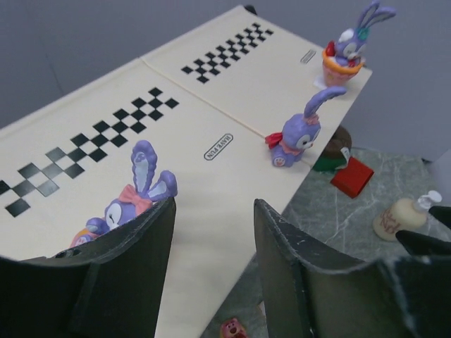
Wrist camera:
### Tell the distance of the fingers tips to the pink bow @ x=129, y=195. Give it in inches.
approx. 2.3 in

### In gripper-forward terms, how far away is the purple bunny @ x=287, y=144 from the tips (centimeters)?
approx. 9.5 cm

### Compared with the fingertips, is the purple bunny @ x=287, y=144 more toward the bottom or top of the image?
top

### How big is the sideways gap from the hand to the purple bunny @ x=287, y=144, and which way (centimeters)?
right by 6.1 cm

